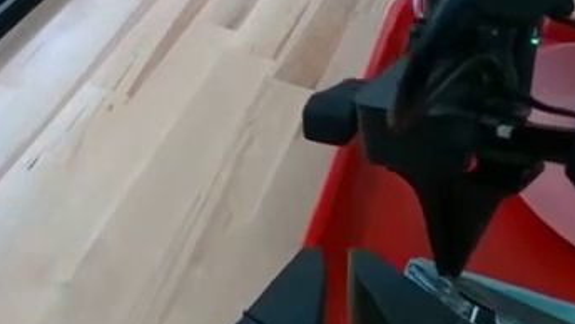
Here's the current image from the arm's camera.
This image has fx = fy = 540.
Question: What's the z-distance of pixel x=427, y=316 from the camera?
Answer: 74 mm.

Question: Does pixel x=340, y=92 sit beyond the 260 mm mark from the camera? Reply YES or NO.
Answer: YES.

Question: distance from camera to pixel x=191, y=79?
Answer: 470 mm.

